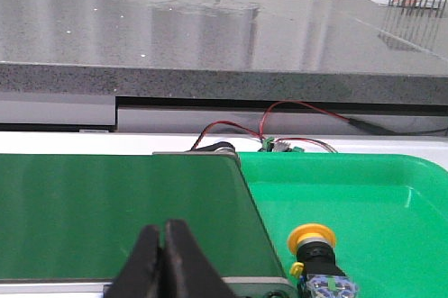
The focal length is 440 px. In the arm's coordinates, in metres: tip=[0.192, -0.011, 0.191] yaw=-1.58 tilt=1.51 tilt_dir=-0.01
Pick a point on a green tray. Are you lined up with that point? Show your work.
Green tray: pixel (388, 220)
Where the gripper would land if lowered vertically: below the picture
Gap right in the picture ≈ 0.213 m
Gap up in the picture ≈ 0.270 m
Picture right, in the arm's axes = (cos(yaw), sin(yaw)) = (cos(-1.58), sin(-1.58)) = (-0.009, -1.000)
Picture up, in the arm's axes = (-sin(yaw), cos(yaw)) = (1.000, -0.009)
Move = gap right × picture right + gap up × picture up = 0.213 × (-0.009, -1.000) + 0.270 × (1.000, -0.009) = (0.268, -0.215) m
Goal = tip + move = (0.192, -0.011) + (0.268, -0.215) = (0.460, -0.226) m
Distance to move = √(0.268² + (-0.215)²) = 0.344 m
Lined up (within 0.02 m)? 0.344 ≥ 0.02, so no
